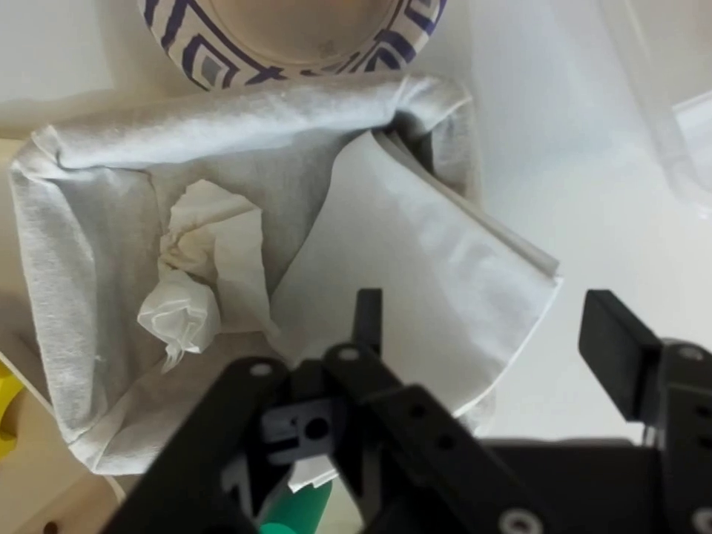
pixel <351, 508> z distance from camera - 33.5cm
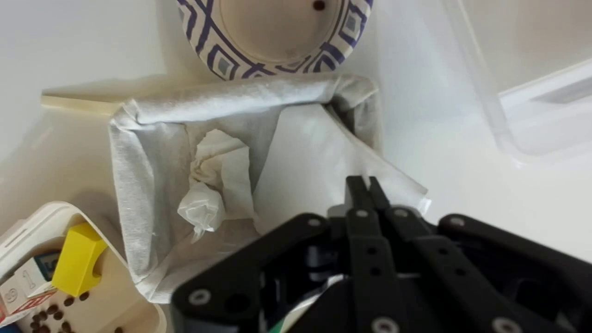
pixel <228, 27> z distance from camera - 29.2cm
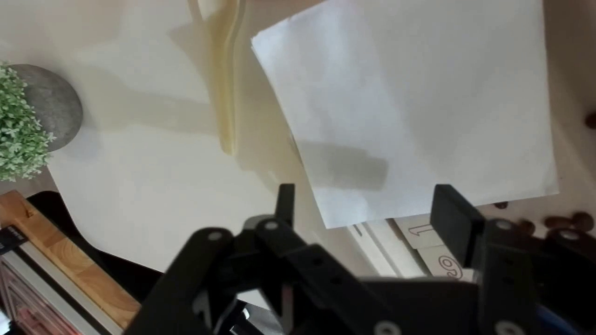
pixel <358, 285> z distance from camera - 8.4cm
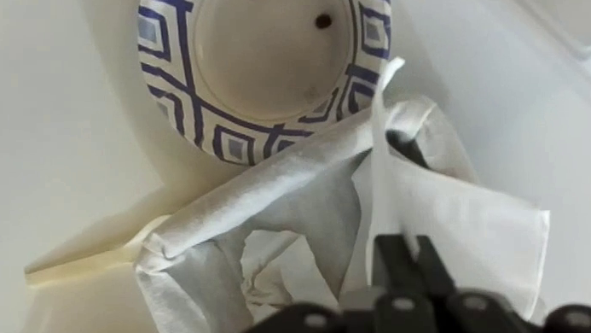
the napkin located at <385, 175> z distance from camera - 21.1cm
